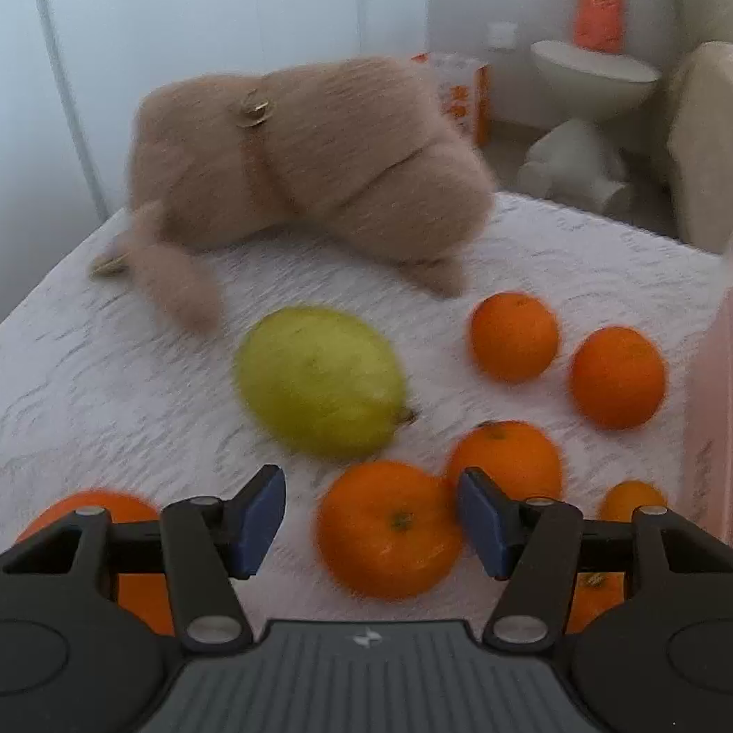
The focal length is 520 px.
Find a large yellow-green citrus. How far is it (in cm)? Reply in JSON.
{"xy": [322, 382], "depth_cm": 17.7}
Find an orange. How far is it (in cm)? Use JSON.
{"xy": [389, 528], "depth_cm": 15.1}
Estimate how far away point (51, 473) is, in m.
0.20
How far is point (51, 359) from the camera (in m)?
0.25
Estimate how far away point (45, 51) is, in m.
0.40
